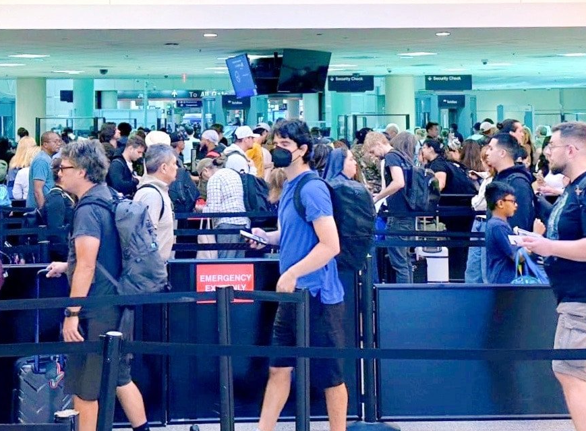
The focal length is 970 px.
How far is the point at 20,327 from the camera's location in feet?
20.8

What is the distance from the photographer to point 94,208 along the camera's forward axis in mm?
5185

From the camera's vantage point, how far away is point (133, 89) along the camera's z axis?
3878 cm

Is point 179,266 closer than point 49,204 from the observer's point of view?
Yes

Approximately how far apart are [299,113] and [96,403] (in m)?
24.8

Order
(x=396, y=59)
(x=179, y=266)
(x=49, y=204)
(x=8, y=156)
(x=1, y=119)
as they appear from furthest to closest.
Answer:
(x=1, y=119), (x=396, y=59), (x=8, y=156), (x=49, y=204), (x=179, y=266)

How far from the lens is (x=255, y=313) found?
6522mm

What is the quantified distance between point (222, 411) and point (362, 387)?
176 cm

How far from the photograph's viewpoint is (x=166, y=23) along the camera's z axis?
16.6 metres

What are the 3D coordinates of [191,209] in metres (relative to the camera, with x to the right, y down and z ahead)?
(-1.26, -0.08, 11.98)

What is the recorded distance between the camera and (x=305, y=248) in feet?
17.5

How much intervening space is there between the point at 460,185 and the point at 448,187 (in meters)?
0.17

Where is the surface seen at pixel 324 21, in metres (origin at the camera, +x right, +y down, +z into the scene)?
(0.54, -3.37, 16.89)

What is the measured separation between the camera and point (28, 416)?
18.5 feet

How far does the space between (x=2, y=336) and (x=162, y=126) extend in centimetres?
2761

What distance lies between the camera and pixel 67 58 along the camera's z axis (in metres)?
24.2

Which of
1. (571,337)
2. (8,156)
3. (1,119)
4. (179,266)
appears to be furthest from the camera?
(1,119)

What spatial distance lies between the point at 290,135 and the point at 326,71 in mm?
17928

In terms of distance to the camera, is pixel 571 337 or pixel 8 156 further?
pixel 8 156

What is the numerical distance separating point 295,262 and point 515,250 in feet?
6.86

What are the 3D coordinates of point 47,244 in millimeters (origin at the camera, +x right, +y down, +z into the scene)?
(-2177, 257, 8516)

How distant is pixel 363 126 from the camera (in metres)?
30.8

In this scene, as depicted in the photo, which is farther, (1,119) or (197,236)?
(1,119)
